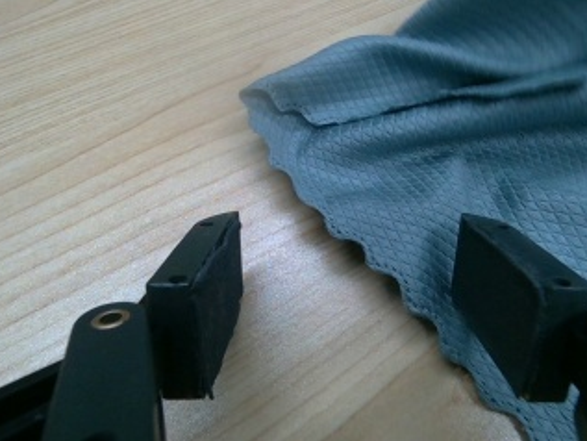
The point at x=143, y=202 — depth?
In this image, the depth of the point at x=143, y=202 is roughly 124mm.
what is distance of the cloth located at x=489, y=145 to the camera
The depth of the cloth located at x=489, y=145 is 123mm.
Which has the larger depth value, the point at x=215, y=330 or the point at x=534, y=149?
Of the point at x=215, y=330 and the point at x=534, y=149, the camera is farther from the point at x=534, y=149.
I'd like to know which is nearer the camera: the point at x=62, y=128 or the point at x=332, y=247.
From the camera's viewpoint, the closer of the point at x=62, y=128 and the point at x=332, y=247 is the point at x=332, y=247.
Where along the depth axis is the point at x=36, y=262, counting from the camera?
The estimated depth of the point at x=36, y=262 from the camera is 115mm.
